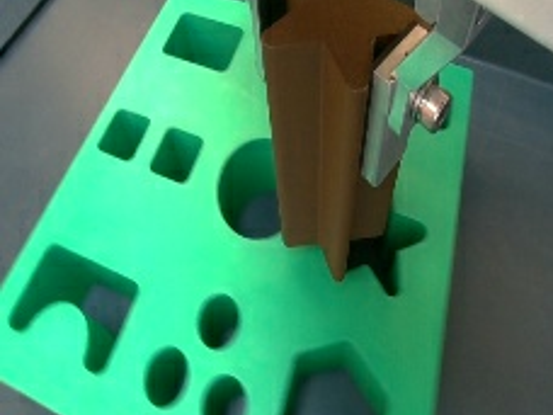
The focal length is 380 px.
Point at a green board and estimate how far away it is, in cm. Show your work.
Location: (149, 307)
Edge pixels: (38, 223), (450, 274)
Size in pixels = √((450 - 38)² + (274 - 223)²) = 415 px
Real size ≈ 23.1 cm
Depth = focal length × real size / size in pixels = 380 × 23.1 / 415 = 21.2 cm
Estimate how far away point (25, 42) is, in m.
0.34
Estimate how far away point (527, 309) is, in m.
0.24
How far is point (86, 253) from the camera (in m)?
0.21
